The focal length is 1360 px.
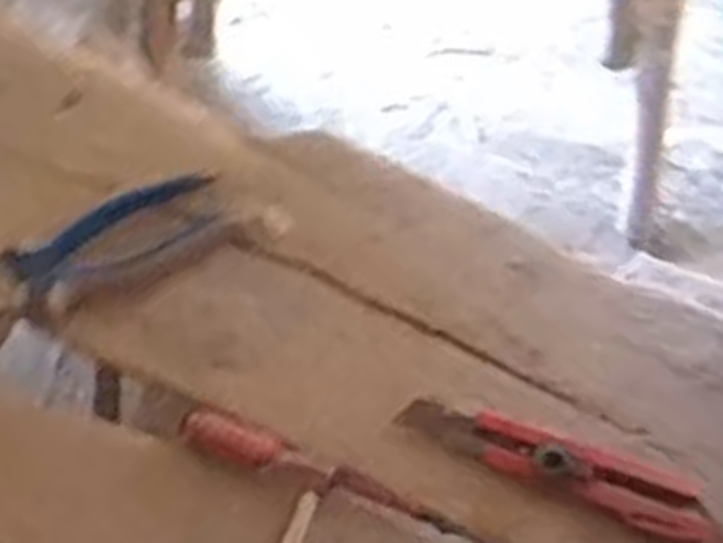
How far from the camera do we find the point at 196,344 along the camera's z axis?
76.3 cm

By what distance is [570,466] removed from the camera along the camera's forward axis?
2.380ft

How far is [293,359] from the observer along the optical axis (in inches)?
30.11

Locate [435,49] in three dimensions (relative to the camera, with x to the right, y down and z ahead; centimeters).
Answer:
(10.8, -32.5, 199.0)

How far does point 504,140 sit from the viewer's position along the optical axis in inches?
78.10

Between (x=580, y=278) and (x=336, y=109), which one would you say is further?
(x=336, y=109)

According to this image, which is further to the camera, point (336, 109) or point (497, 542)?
point (336, 109)

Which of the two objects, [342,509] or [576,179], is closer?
[342,509]

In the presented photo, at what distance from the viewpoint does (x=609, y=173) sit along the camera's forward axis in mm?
1927

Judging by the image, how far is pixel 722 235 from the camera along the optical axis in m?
1.924

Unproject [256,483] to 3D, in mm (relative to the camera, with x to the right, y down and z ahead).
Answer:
(-57, 116, 743)

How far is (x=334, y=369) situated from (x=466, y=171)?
1263 mm

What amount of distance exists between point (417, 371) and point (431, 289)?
0.047 metres

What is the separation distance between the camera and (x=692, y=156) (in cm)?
194.4

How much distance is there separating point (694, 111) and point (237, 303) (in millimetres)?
1295

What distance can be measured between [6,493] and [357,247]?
238mm

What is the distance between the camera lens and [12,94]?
818 millimetres

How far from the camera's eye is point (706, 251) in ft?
6.325

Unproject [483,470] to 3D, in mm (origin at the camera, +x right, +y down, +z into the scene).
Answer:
(66, 108, 734)

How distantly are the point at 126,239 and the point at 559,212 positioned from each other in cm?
127.7

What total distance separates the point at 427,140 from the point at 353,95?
0.425ft
